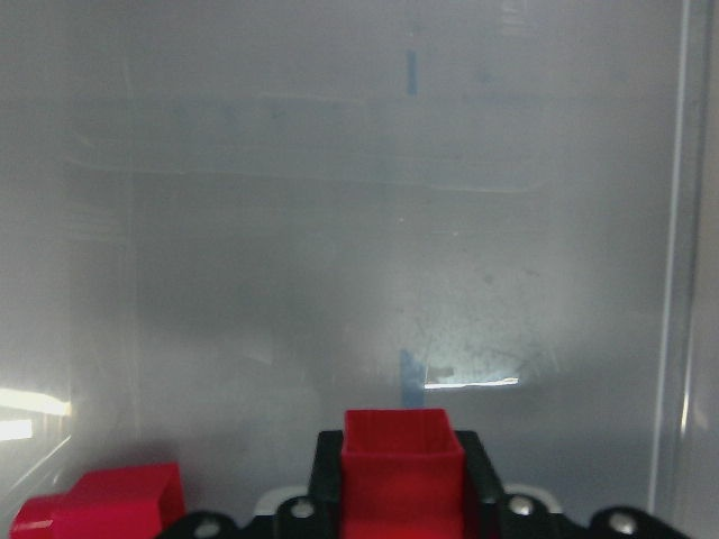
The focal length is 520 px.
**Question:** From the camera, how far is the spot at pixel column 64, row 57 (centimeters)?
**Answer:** 19.8 centimeters

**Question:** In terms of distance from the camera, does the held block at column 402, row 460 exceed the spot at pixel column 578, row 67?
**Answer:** no

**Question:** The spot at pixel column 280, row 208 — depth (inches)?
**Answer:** 8.3 inches

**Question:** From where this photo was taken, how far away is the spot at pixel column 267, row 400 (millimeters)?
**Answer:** 218 millimeters

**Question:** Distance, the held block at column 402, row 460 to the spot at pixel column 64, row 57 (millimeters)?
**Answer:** 191 millimeters

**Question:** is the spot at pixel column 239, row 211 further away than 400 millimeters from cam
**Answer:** no

